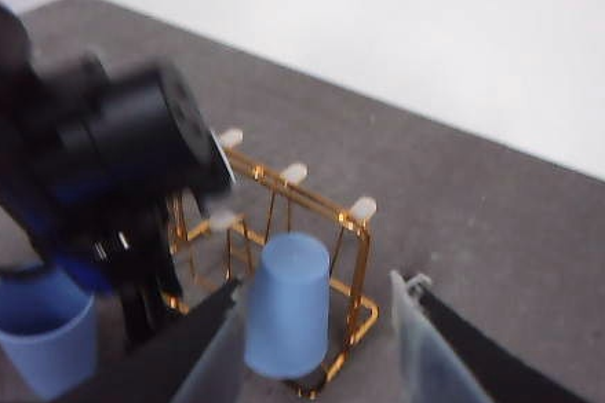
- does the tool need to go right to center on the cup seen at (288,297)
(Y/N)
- N.
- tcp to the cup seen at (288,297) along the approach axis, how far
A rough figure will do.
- Approx. 12 inches.
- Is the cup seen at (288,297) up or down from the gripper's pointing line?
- Down.
